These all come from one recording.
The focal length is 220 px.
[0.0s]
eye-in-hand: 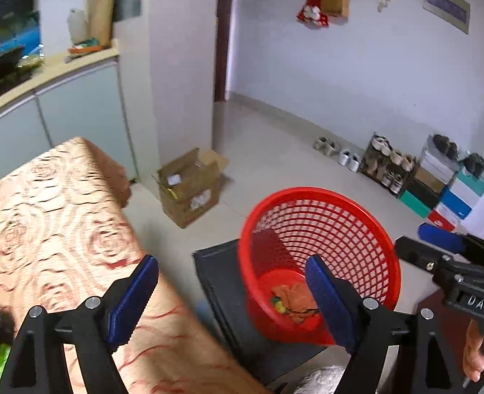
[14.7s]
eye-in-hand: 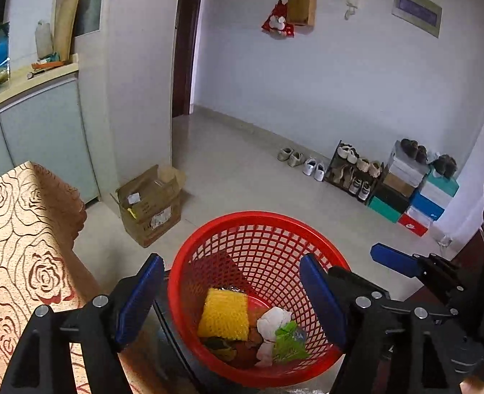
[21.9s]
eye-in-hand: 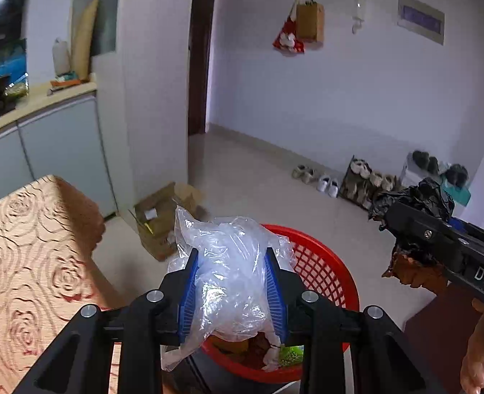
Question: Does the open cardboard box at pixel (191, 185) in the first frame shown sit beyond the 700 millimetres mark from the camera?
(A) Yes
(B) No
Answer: (A) Yes

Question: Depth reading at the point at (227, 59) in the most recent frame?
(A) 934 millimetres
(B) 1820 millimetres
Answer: (B) 1820 millimetres

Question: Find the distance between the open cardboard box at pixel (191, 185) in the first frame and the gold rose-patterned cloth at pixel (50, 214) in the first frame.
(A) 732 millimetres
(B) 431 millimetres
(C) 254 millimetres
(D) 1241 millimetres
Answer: (A) 732 millimetres

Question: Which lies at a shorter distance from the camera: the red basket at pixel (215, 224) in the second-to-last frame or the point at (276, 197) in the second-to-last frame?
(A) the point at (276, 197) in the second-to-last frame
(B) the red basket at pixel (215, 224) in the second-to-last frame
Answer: (B) the red basket at pixel (215, 224) in the second-to-last frame

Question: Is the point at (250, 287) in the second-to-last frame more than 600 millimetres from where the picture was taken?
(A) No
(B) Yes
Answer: (A) No

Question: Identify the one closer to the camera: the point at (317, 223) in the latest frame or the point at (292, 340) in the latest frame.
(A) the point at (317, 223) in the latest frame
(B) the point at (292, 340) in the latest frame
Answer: (B) the point at (292, 340) in the latest frame

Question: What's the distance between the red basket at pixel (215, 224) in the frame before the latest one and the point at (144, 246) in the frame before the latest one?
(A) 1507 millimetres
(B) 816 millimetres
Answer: (B) 816 millimetres

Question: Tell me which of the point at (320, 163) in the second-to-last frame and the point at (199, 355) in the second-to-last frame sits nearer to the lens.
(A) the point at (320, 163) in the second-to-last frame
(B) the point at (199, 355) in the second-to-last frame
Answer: (B) the point at (199, 355) in the second-to-last frame

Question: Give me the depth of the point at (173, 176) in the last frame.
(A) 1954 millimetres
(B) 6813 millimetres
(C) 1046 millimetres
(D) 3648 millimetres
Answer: (C) 1046 millimetres

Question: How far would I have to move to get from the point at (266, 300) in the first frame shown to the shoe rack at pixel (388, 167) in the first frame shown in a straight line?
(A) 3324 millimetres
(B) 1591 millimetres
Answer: (B) 1591 millimetres

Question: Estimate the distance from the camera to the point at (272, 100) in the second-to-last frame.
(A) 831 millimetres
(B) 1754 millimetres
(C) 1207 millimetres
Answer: (B) 1754 millimetres

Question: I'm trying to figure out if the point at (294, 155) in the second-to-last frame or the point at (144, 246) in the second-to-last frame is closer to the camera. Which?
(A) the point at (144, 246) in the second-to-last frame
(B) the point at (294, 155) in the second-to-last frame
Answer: (A) the point at (144, 246) in the second-to-last frame

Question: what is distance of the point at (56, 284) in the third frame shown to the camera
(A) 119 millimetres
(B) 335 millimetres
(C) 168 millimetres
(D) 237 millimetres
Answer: (C) 168 millimetres

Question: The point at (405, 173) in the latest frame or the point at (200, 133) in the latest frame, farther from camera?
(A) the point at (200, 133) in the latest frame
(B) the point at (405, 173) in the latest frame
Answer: (A) the point at (200, 133) in the latest frame

